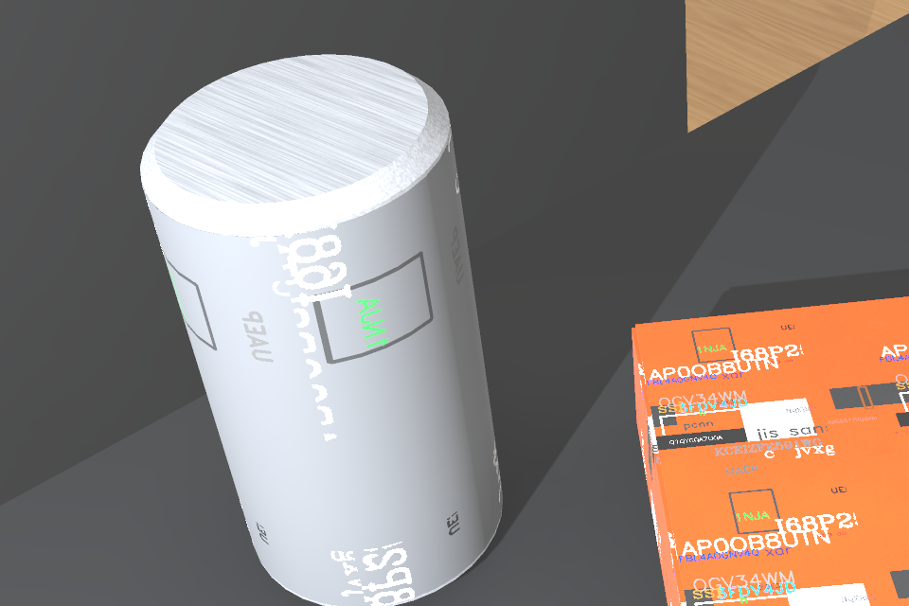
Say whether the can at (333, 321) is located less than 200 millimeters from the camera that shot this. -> no
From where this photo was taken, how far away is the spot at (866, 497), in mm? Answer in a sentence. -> In camera coordinates, the spot at (866, 497) has a depth of 313 millimeters.
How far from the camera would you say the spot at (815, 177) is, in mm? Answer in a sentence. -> In this image, the depth of the spot at (815, 177) is roughly 469 millimeters.
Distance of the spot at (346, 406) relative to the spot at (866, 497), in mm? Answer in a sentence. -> The direct distance between the spot at (866, 497) and the spot at (346, 406) works out to 116 millimeters.
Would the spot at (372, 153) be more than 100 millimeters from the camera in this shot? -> yes
